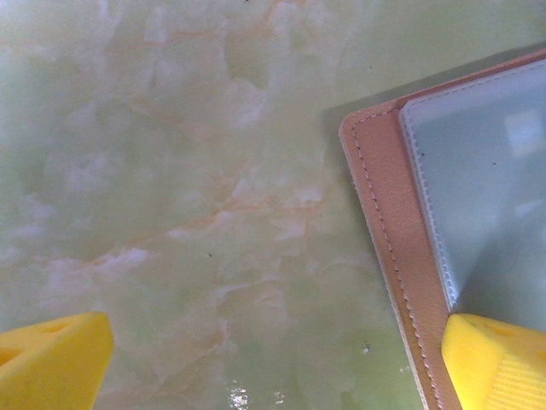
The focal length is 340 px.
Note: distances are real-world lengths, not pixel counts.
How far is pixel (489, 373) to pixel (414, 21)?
95 mm
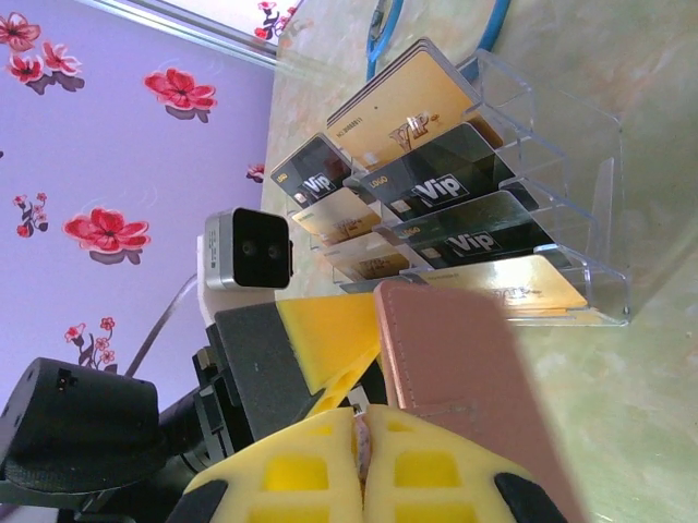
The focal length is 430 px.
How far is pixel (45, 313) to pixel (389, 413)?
709 mm
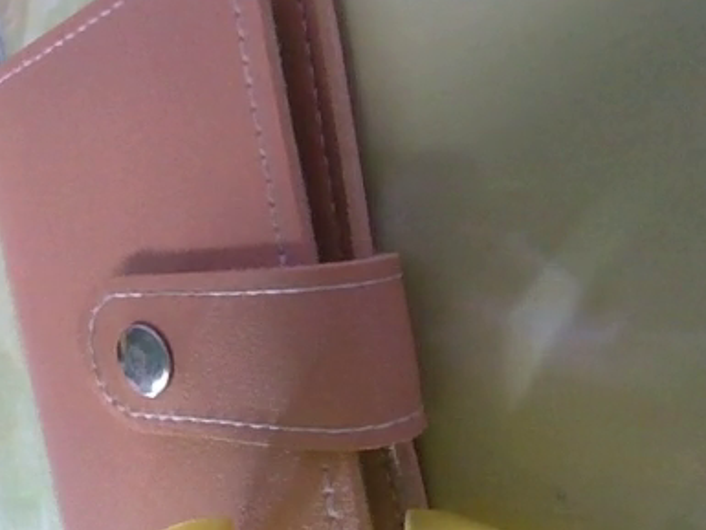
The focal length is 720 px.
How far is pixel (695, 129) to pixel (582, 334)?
24 mm
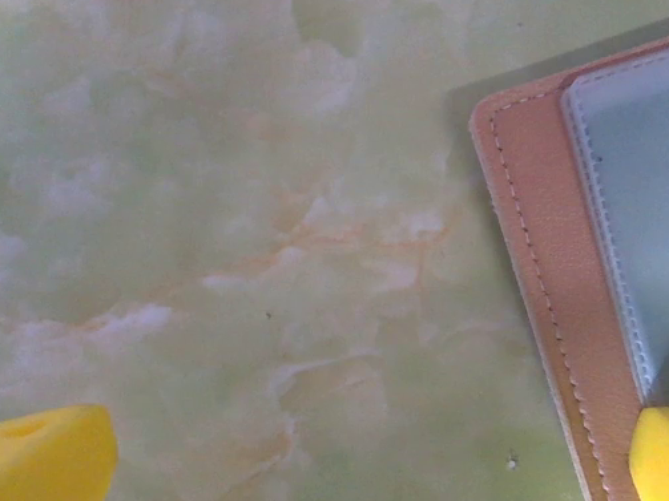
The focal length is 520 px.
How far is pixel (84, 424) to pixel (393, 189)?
67 mm
